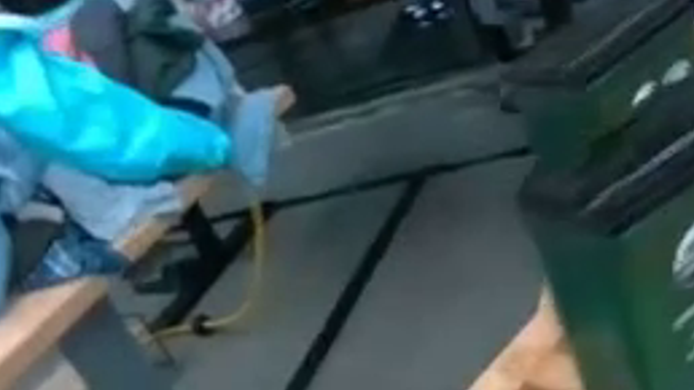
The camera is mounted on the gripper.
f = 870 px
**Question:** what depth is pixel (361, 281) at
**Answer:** 245 centimeters

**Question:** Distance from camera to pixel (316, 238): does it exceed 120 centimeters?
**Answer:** Yes

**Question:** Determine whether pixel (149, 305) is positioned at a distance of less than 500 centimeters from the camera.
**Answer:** Yes

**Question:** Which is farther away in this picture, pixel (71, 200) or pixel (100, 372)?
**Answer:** Pixel (100, 372)

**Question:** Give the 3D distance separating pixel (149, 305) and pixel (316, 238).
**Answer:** 55 centimeters

